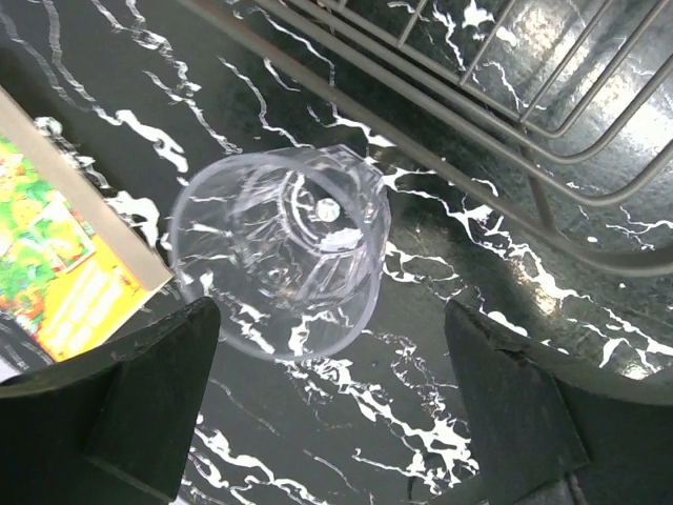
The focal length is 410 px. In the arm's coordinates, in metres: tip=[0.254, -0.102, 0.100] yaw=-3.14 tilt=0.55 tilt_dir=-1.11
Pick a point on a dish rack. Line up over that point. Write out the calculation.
Dish rack: pixel (491, 123)
Spot straight below the gripper: (377, 233)
Error right in the picture ≈ 0.053 m
Error up in the picture ≈ 0.062 m
Picture right, in the arm's axes = (cos(yaw), sin(yaw)) = (cos(-3.14), sin(-3.14)) = (-1.000, -0.002)
Picture up, in the arm's axes = (-sin(yaw), cos(yaw)) = (0.002, -1.000)
Move = error right × picture right + error up × picture up = 0.053 × (-1.000, -0.002) + 0.062 × (0.002, -1.000) = (-0.053, -0.062) m
Goal = tip + move = (0.254, -0.102) + (-0.053, -0.062) = (0.201, -0.164) m
Length of the move = √((-0.053)² + (-0.062)²) = 0.082 m
Lined up before the move (within 0.02 m)? 0.082 ≥ 0.02, so no
